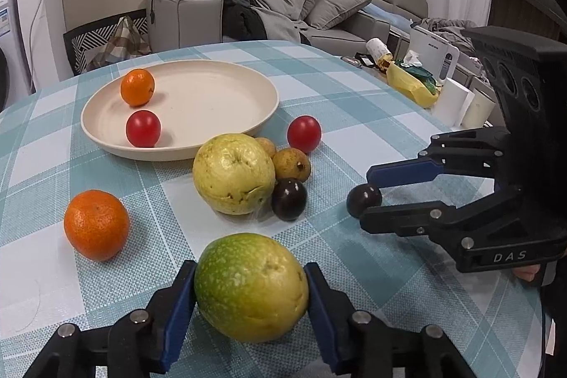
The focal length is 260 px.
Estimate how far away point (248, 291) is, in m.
0.088
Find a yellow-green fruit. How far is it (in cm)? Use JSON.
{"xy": [251, 286], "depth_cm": 8.9}
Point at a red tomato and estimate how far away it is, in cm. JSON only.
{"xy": [143, 127], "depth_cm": 18.1}
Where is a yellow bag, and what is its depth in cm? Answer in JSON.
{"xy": [403, 82], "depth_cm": 54.3}
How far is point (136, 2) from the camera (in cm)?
107.9
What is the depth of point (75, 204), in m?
0.118
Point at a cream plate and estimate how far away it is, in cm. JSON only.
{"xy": [200, 100], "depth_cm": 26.2}
